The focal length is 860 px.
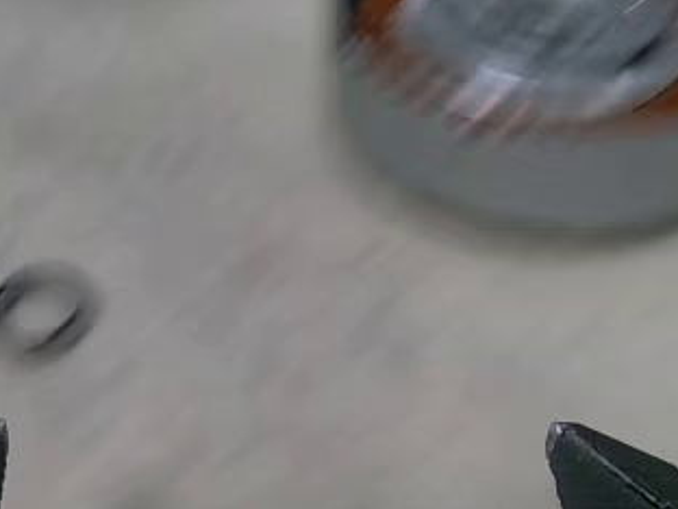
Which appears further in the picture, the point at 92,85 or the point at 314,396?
the point at 92,85

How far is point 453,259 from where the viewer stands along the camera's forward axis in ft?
0.59

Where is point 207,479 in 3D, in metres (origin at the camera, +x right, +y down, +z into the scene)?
(-0.021, 0.037, 0.137)

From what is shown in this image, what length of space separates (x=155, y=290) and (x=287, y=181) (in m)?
0.04

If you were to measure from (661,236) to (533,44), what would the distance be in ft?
0.15

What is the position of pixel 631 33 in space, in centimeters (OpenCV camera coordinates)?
(5.9, -4.5, 19.3)

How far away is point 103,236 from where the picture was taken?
0.575 ft

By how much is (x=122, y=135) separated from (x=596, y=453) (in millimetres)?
136

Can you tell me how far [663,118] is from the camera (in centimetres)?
17.4

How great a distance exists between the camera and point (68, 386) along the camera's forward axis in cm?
14.8

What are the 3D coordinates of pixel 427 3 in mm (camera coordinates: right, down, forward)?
(18, -55, 197)

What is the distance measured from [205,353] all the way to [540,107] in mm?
79

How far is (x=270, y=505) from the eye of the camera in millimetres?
135

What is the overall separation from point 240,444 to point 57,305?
0.157ft

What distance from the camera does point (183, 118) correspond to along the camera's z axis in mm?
204

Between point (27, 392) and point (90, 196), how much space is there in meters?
0.05

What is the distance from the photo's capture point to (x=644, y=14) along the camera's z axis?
0.20 meters

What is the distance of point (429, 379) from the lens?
6.14 inches

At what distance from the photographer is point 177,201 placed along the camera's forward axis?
0.604ft

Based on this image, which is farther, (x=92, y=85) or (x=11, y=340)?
(x=92, y=85)
